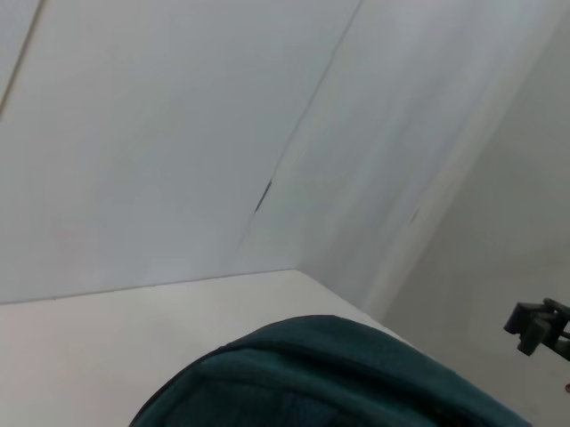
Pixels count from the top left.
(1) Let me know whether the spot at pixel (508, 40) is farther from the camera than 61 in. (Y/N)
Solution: N
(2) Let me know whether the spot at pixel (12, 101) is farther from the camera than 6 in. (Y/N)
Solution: Y
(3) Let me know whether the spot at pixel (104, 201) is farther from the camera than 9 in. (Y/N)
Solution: Y
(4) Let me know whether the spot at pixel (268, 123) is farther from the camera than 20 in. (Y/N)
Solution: Y
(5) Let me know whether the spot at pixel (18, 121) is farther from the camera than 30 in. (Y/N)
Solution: N
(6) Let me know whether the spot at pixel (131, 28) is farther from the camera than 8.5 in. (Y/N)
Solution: Y
